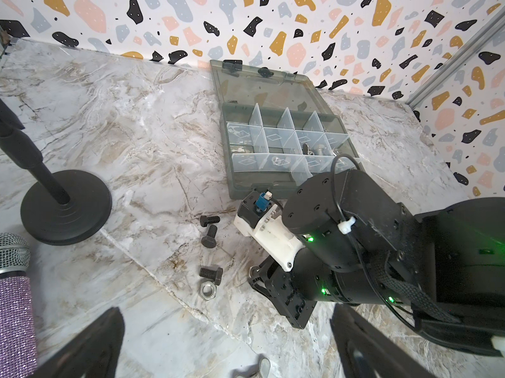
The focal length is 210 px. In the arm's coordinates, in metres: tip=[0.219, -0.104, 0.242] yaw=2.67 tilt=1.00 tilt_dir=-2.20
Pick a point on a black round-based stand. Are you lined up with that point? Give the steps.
Black round-based stand: at (65, 209)
Where the gripper would land if lowered vertically: (187, 320)
Offset right in the picture ~ -0.188 m
Offset up in the picture ~ 0.131 m
Picture right, in the arm's axes = (cos(yaw), sin(yaw)) = (cos(2.67), sin(2.67)) = (-0.891, 0.454)
Picture up, in the arm's axes = (-sin(yaw), cos(yaw)) = (-0.454, -0.891)
Move = offset right * picture right + offset up * picture up = -0.188 * (-0.891, 0.454) + 0.131 * (-0.454, -0.891) = (0.108, -0.202) m
Target = tip + move = (0.219, -0.104) + (0.108, -0.202) = (0.327, -0.306) m
Length of the move = sqrt(0.108**2 + (-0.202)**2) = 0.229 m
Lined up (within 0.02 m)? 0.229 >= 0.02, so no
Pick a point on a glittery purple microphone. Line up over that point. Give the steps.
Glittery purple microphone: at (7, 294)
Where the gripper would land if lowered vertically: (187, 320)
Offset right in the picture ~ -0.204 m
Offset up in the picture ~ 0.023 m
Picture right, in the arm's axes = (cos(yaw), sin(yaw)) = (cos(2.67), sin(2.67)) = (-0.891, 0.454)
Picture up, in the arm's axes = (-sin(yaw), cos(yaw)) = (-0.454, -0.891)
Move = offset right * picture right + offset up * picture up = -0.204 * (-0.891, 0.454) + 0.023 * (-0.454, -0.891) = (0.171, -0.113) m
Target = tip + move = (0.219, -0.104) + (0.171, -0.113) = (0.390, -0.217) m
Length of the move = sqrt(0.171**2 + (-0.113)**2) = 0.205 m
Lined up before moving (within 0.02 m)? 0.205 >= 0.02, so no
